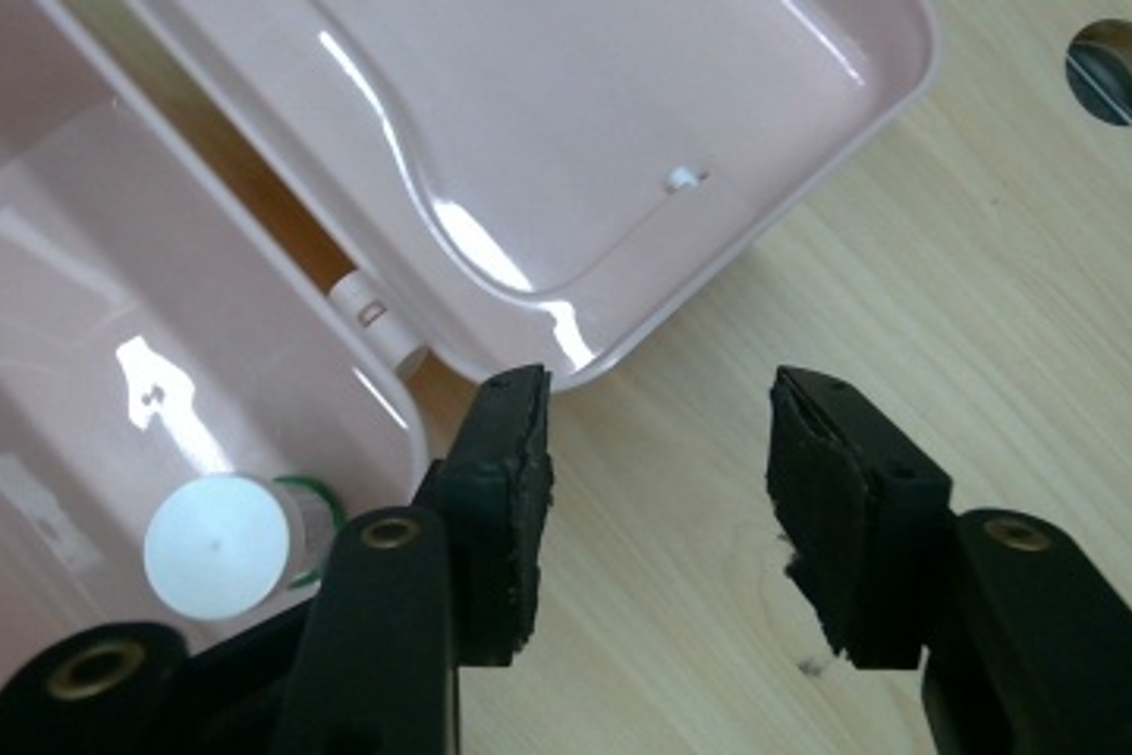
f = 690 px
Q1. At what distance from the camera does the white round cap @ [224, 536] appear?
A1. 18.8 centimetres

Q2. how wide would u say the white round cap @ [224, 536] is
A2. 4.0 centimetres

